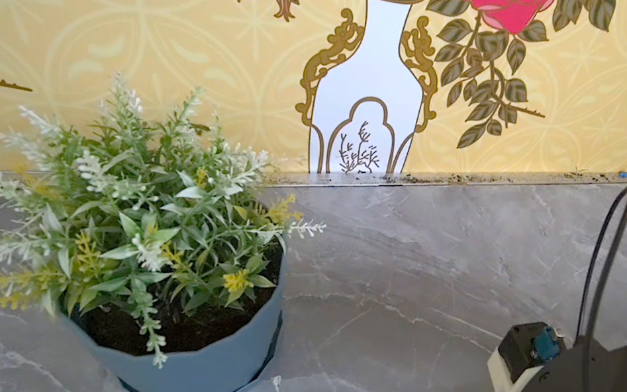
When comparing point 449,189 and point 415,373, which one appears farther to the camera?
point 449,189

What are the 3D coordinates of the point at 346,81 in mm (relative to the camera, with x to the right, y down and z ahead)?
(40, -112, 493)

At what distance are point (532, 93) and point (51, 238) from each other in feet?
1.634

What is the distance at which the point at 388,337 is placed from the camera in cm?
40.5

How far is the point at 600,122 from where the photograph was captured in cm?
56.0

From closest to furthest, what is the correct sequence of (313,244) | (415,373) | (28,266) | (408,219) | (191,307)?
(28,266) < (191,307) < (415,373) < (313,244) < (408,219)

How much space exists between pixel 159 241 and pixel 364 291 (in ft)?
0.821

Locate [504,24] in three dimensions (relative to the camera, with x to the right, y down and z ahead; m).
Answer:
(0.204, -0.169, 0.464)

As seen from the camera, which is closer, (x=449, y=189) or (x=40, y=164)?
(x=40, y=164)

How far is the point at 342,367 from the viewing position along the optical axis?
38.4 cm

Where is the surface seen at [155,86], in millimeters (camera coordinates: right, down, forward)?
(-144, -94, 484)

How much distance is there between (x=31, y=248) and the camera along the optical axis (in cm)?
24.1

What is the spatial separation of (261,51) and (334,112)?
0.319 feet

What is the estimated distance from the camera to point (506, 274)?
462mm

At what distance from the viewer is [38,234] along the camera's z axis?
0.807ft

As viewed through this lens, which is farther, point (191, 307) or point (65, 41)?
point (65, 41)

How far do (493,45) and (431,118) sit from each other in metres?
0.102

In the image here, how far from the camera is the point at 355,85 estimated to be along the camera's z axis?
49.6 cm

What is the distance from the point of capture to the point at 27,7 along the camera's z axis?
432 millimetres

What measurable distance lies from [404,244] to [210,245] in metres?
0.271

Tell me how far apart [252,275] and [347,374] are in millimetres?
161

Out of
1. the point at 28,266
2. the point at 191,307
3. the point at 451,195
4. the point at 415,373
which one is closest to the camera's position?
the point at 28,266

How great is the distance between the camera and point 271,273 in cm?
30.5
